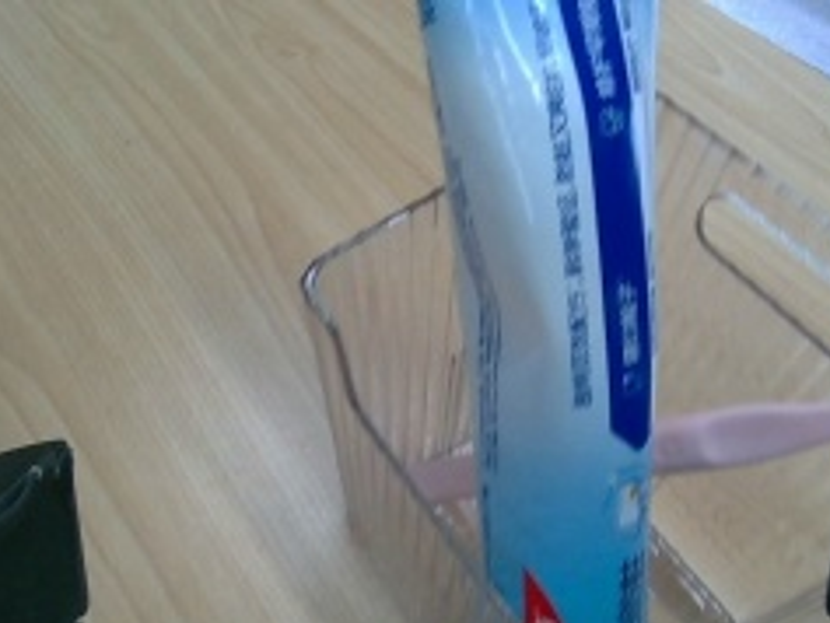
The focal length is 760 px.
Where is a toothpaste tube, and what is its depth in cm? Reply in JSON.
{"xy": [541, 61], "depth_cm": 13.1}
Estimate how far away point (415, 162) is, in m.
0.322
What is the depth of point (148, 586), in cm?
22.5
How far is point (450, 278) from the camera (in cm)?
18.2
